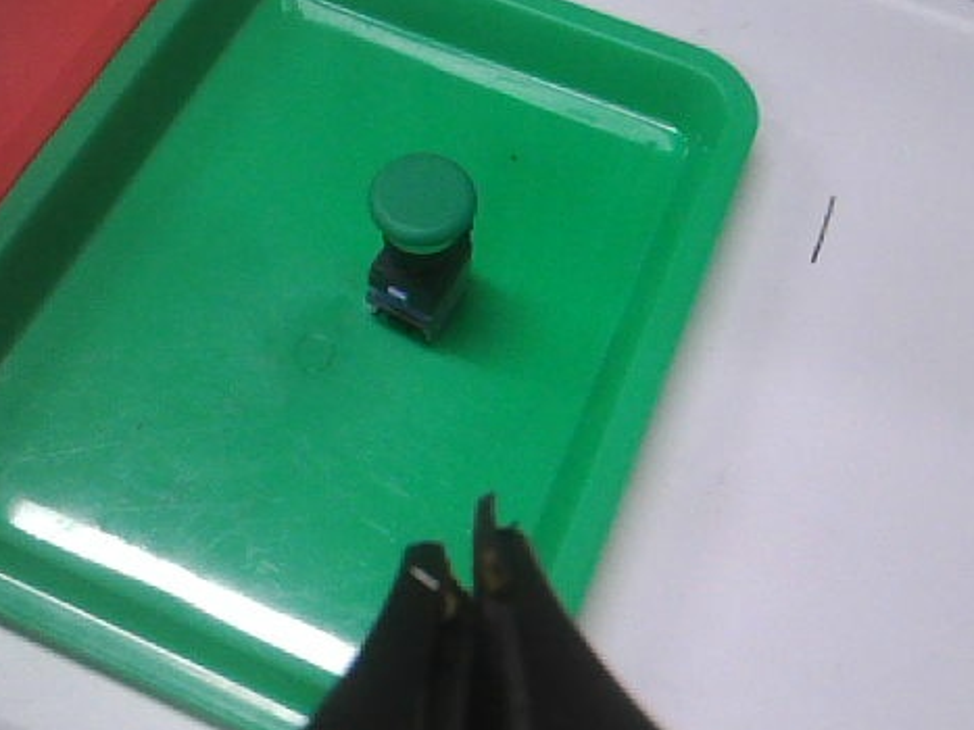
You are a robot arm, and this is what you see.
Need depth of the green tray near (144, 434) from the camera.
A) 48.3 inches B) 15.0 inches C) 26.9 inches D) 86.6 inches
B) 15.0 inches
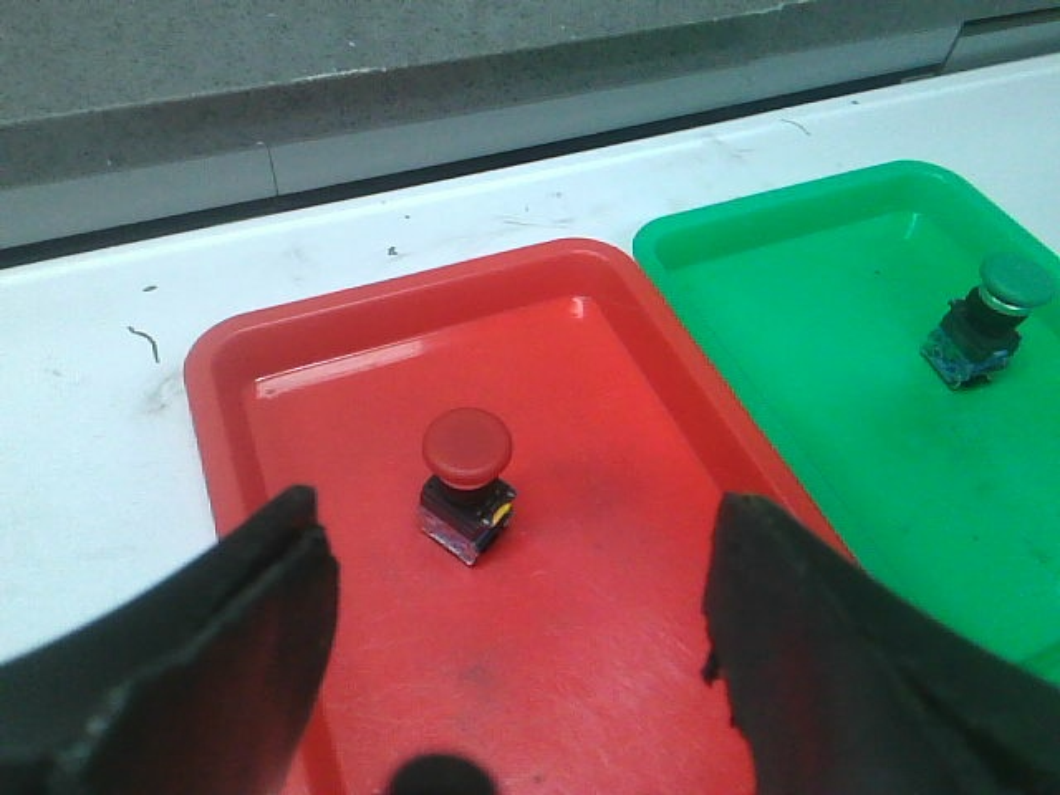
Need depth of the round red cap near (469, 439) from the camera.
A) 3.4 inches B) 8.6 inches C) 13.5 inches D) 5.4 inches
C) 13.5 inches
